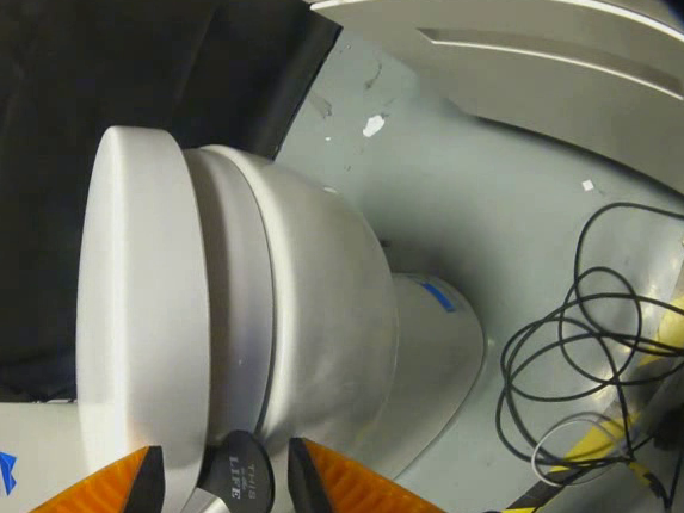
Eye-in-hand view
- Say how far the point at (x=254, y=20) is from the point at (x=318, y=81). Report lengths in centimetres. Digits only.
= 26.3
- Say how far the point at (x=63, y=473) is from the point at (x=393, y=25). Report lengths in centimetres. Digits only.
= 69.4
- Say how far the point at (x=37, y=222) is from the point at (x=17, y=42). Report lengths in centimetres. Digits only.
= 53.5
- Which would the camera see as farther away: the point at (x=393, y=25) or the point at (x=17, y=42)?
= point at (x=17, y=42)
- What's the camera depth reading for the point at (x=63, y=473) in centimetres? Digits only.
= 33.5
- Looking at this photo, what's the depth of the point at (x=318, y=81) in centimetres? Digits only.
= 88.4
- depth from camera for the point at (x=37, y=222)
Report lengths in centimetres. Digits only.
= 74.9
